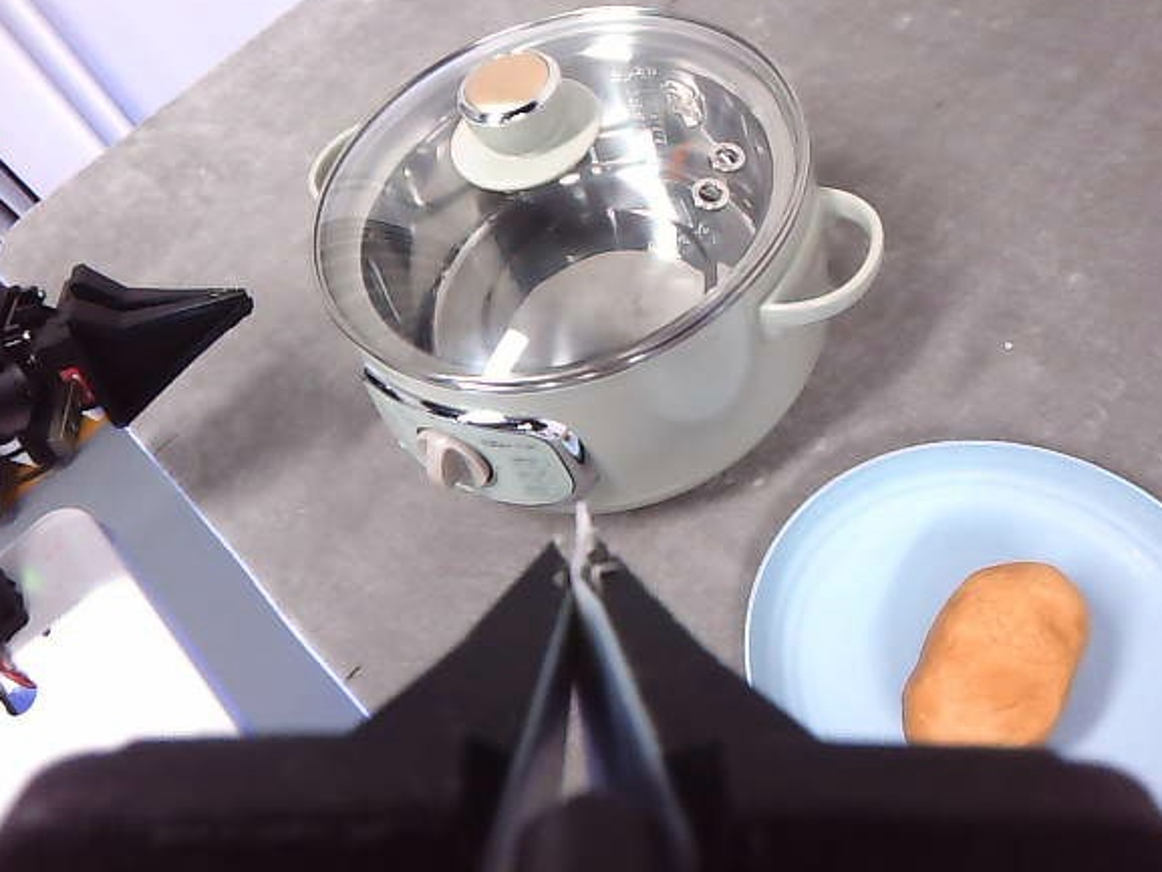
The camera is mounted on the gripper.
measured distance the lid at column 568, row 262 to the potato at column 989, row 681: 12 inches.
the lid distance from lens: 21 inches.
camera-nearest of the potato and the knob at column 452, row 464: The potato.
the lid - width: 9 inches.
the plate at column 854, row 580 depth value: 16 inches.
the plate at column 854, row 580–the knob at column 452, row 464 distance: 8 inches.
